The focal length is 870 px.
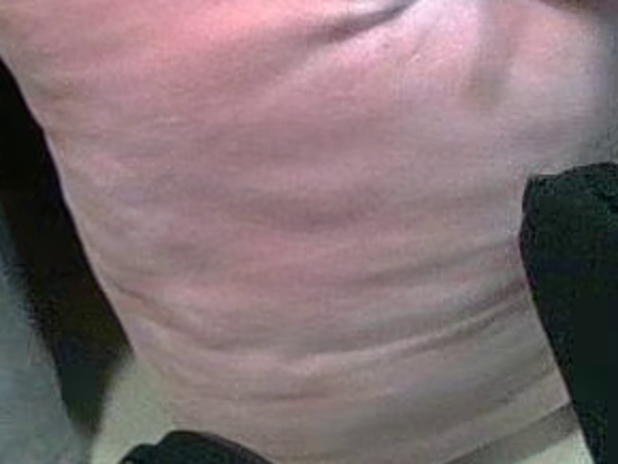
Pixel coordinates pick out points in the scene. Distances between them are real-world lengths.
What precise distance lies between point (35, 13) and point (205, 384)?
0.651 ft

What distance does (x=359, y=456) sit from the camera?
1.484 feet

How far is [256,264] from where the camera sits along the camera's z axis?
0.35 metres

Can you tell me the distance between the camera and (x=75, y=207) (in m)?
0.36

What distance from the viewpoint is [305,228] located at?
341 millimetres

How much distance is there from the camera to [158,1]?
282 mm

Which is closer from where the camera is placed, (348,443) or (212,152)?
(212,152)

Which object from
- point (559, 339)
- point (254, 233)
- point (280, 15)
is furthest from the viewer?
point (254, 233)

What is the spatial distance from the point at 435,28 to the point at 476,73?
22 mm

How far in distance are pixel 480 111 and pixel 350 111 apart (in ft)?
0.16

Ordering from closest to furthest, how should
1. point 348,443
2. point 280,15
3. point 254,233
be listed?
point 280,15, point 254,233, point 348,443

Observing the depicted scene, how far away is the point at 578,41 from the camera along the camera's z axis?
12.81 inches

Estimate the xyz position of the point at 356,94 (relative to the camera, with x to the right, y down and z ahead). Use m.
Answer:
(0.017, -0.048, 0.306)

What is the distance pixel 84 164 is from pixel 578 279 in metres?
0.27

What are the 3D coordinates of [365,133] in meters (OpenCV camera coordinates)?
(0.020, -0.036, 0.315)

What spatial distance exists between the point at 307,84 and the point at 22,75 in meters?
0.11

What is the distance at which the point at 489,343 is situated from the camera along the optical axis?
0.40 metres

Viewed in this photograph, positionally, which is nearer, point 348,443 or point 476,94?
point 476,94

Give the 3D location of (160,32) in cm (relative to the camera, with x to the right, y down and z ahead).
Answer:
(-5.0, -6.8, 28.7)

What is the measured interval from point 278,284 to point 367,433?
110mm

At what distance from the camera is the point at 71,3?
281 mm

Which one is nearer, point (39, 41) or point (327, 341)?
point (39, 41)

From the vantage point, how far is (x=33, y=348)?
43.5cm
